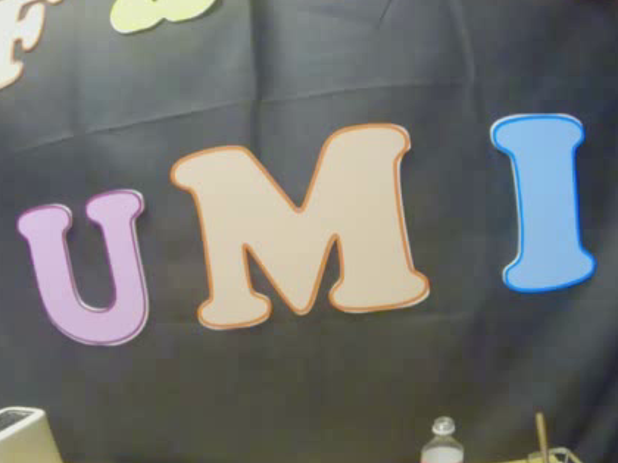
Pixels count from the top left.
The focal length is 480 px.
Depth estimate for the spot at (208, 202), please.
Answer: 0.720 metres
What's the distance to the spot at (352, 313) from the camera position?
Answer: 0.692 metres
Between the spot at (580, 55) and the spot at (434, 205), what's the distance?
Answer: 0.402 metres
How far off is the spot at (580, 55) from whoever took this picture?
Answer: 0.641 metres
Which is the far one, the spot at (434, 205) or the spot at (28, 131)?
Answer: the spot at (28, 131)
